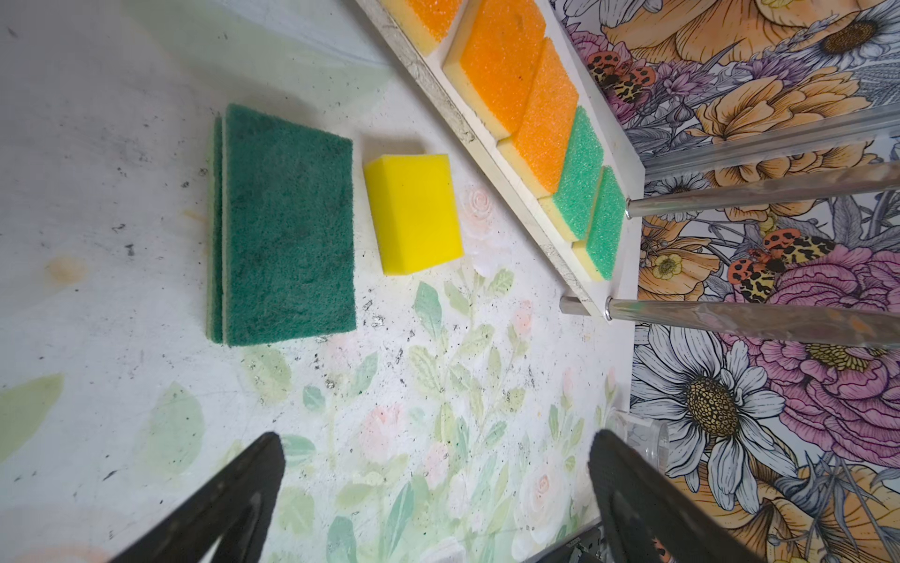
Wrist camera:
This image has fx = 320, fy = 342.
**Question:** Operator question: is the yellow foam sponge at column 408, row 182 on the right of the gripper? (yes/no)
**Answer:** no

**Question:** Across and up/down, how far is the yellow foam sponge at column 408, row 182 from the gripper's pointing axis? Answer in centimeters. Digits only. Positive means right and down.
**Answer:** -2.1, -3.5

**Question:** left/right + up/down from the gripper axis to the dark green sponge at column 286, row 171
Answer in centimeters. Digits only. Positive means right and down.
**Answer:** -8.2, -5.6

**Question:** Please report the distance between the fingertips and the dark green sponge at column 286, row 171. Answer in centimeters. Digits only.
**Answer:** 15.4

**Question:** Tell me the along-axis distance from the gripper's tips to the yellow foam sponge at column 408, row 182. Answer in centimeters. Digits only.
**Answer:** 18.7

